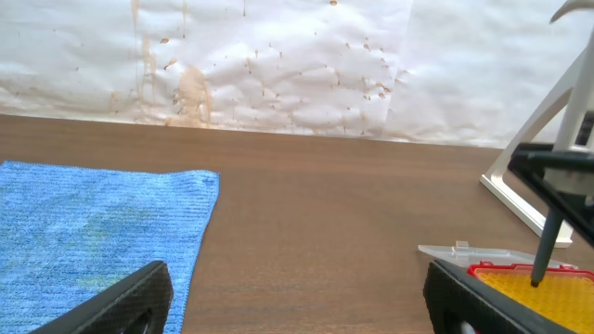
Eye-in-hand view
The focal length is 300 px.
the tip box at 557,292 approach depth from the fingertips	13 centimeters
jaw alignment to the tip box at 557,292	right 22 centimeters / down 14 centimeters
